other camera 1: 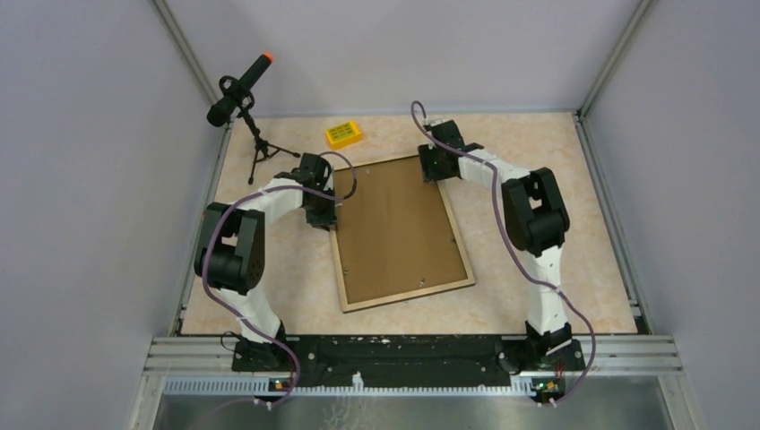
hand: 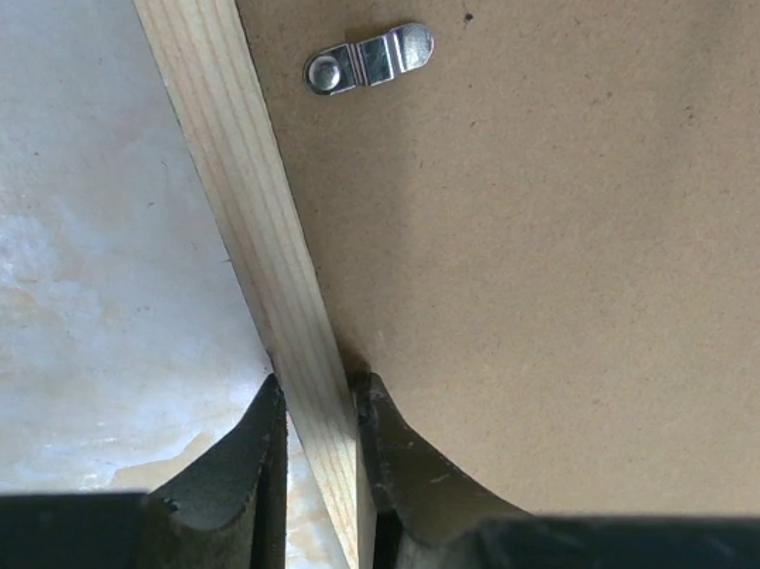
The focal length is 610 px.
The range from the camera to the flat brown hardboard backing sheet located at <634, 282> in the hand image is 155 mm.
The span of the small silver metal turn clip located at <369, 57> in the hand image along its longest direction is 25 mm.
